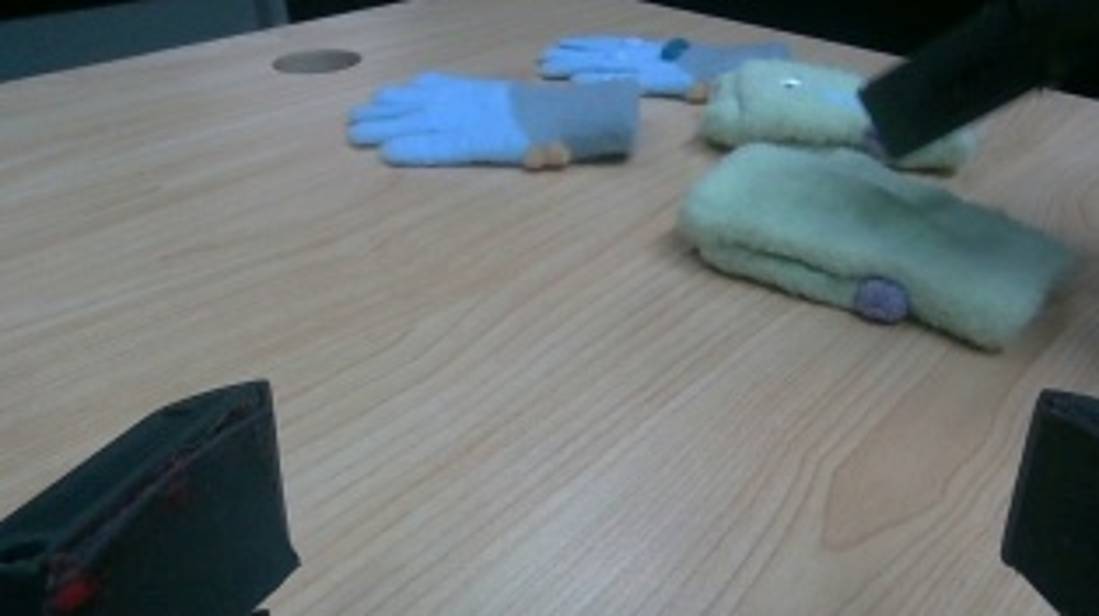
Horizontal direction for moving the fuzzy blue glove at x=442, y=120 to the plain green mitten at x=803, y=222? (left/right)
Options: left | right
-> right
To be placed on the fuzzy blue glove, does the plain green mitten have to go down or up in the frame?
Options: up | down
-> up
